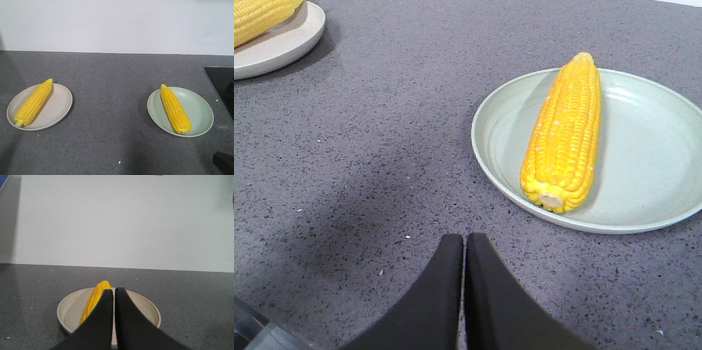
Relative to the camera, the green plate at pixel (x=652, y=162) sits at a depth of 32.3 centimeters.
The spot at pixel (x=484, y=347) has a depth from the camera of 7.2 centimeters.
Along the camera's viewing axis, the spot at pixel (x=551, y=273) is 26.0 centimeters out.
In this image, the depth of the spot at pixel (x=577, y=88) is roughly 32.2 centimeters.
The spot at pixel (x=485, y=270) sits 8.8 centimeters from the camera.
